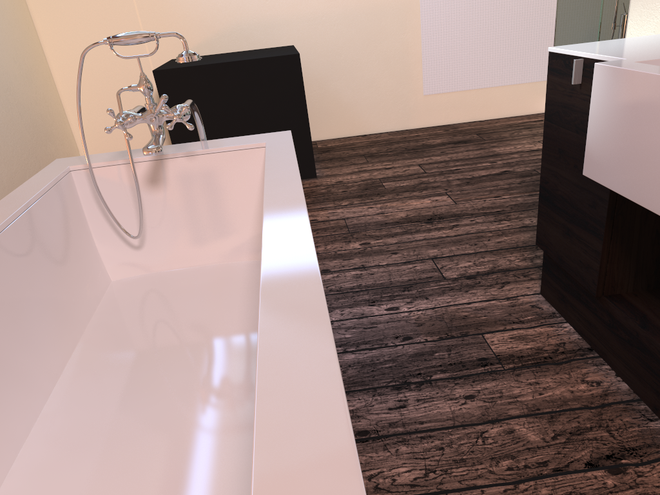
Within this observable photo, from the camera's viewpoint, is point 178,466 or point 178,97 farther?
point 178,97

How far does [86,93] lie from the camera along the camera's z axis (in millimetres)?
4426

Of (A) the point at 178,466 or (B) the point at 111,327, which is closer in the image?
(A) the point at 178,466

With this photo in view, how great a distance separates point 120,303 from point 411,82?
3584 millimetres

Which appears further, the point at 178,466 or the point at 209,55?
the point at 209,55

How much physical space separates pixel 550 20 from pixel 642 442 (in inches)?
160

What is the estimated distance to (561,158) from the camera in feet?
5.65

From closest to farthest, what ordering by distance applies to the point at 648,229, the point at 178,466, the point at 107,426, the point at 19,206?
the point at 178,466 < the point at 107,426 < the point at 19,206 < the point at 648,229

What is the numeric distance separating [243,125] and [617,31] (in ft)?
8.26

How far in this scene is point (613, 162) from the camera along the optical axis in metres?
1.30

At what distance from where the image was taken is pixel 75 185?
182 cm

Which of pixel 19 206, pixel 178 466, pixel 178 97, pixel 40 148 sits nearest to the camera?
pixel 178 466

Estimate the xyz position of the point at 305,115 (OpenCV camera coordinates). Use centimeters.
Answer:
(-15, -97, 358)

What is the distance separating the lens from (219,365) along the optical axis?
1.37 m

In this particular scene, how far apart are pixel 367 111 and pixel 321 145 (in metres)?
0.50

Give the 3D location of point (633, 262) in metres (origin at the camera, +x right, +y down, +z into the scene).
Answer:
(0.85, -0.02, 1.60)

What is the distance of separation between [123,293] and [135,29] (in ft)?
10.6

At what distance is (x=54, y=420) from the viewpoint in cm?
125

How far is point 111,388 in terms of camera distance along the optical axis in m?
1.33

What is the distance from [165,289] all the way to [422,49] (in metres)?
3.53

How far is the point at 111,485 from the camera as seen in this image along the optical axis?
106cm

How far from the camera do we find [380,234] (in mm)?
2773

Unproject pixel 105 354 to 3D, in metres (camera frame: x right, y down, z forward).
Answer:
(-0.58, 0.22, 1.47)
